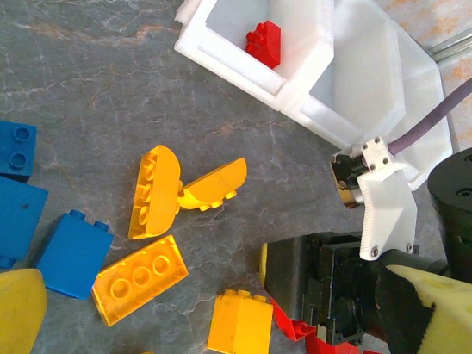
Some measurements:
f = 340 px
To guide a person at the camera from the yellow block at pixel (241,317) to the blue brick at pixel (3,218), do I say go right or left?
left
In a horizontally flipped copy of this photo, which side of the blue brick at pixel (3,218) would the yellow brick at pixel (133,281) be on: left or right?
left
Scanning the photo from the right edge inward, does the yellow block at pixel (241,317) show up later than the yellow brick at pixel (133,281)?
no
